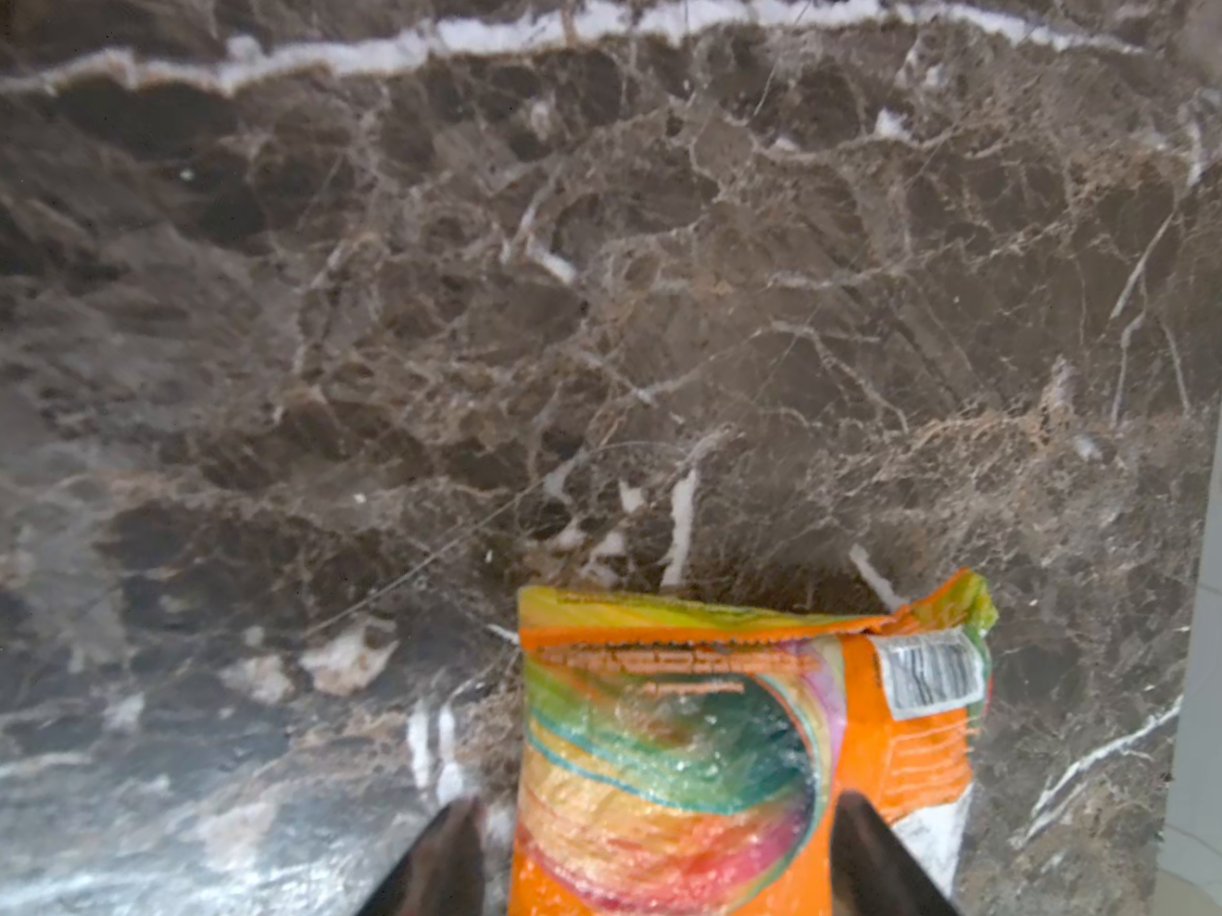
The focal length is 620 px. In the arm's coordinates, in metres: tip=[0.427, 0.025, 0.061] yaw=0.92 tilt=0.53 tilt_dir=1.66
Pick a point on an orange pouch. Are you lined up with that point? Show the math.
Orange pouch: at (661, 697)
Where the gripper would land: (600, 758)
Offset right in the image ~ 0.011 m
Offset up in the image ~ 0.010 m
Image right, in the arm's axes = (cos(yaw), sin(yaw)) = (cos(0.92), sin(0.92)) = (0.606, 0.796)
Image up, in the arm's axes = (-sin(yaw), cos(yaw)) = (-0.796, 0.606)
Move = offset right * image right + offset up * image up = 0.011 * (0.606, 0.796) + 0.010 * (-0.796, 0.606) = (-0.001, 0.015) m
Target = tip + move = (0.427, 0.025) + (-0.001, 0.015) = (0.426, 0.040) m
Distance to move = sqrt((-0.001)**2 + 0.015**2) = 0.015 m
Lined up (within 0.02 m)? 0.015 < 0.02, so yes
